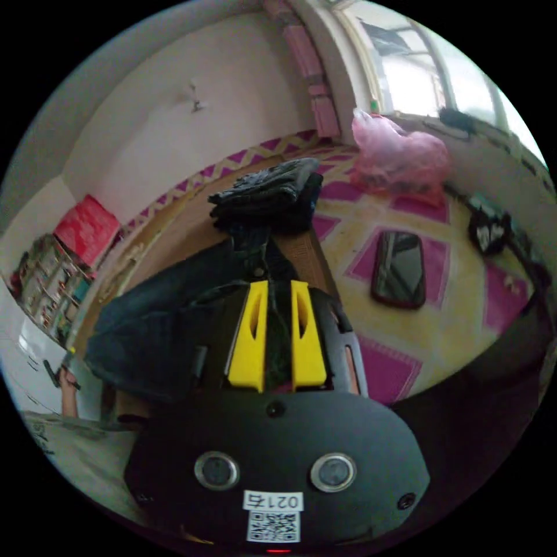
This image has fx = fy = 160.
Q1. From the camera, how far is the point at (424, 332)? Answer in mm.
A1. 191 mm.

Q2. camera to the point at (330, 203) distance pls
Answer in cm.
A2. 47.4 cm.

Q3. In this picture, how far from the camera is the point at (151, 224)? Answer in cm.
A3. 136.5 cm.

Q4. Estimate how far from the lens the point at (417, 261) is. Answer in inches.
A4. 10.0 in.

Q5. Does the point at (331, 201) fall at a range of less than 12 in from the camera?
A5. No.

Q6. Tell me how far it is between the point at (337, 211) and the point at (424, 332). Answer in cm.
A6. 38.1 cm.

